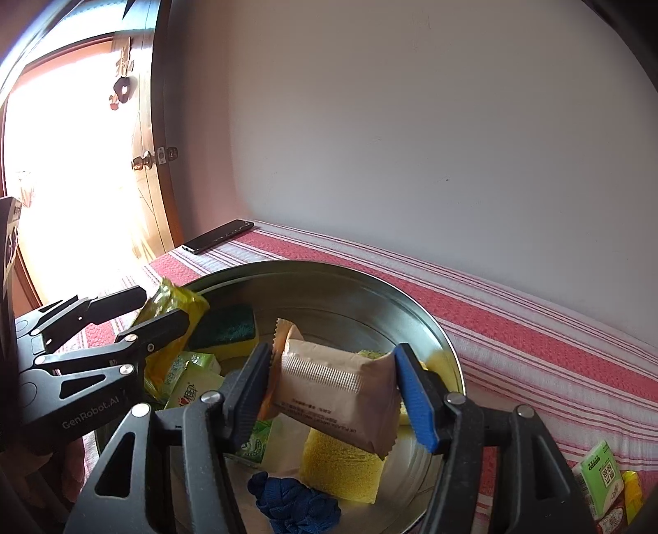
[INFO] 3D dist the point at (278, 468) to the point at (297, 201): 469 mm
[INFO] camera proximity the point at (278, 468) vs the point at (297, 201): the point at (278, 468)
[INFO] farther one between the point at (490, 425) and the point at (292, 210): the point at (292, 210)
